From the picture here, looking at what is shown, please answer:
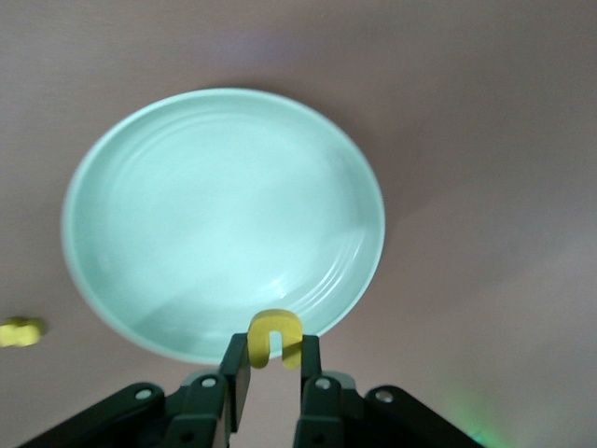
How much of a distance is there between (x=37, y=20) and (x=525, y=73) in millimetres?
287

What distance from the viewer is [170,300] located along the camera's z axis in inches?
10.42

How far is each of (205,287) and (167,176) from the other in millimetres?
88

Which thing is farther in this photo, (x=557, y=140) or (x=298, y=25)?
(x=557, y=140)

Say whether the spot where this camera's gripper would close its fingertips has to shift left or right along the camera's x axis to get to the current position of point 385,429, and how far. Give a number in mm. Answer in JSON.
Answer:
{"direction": "right", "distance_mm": 35}

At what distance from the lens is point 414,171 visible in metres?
0.256

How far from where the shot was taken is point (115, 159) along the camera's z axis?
207mm

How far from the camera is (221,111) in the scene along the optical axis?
0.206 metres

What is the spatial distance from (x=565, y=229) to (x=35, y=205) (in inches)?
15.75

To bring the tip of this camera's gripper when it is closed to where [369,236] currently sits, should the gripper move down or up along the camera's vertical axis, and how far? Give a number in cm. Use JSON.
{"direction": "up", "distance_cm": 5.2}

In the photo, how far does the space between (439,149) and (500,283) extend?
0.150 metres

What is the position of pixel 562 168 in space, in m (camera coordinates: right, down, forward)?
(0.201, -0.044, 0.275)

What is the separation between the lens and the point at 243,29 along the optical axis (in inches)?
7.81

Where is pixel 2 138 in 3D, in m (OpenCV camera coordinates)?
(-0.170, -0.049, 0.203)

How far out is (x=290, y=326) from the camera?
15.0 cm

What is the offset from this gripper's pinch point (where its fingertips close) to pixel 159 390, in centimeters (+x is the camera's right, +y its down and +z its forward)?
(-3.5, -0.6, -4.8)

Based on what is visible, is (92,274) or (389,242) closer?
(92,274)

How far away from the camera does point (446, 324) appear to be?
0.335 metres

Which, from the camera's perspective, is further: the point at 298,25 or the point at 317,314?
the point at 317,314

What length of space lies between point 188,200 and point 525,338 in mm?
354

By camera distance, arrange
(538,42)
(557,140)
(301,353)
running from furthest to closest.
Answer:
(557,140)
(538,42)
(301,353)

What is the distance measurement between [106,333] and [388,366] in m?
0.251

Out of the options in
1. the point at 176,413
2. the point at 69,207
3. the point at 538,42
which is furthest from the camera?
the point at 538,42

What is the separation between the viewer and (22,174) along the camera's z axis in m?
0.214

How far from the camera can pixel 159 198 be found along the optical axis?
23.0 cm

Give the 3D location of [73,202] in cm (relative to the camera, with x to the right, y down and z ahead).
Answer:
(-12.8, -1.3, 20.1)

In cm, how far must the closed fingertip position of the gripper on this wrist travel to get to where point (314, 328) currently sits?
11.9
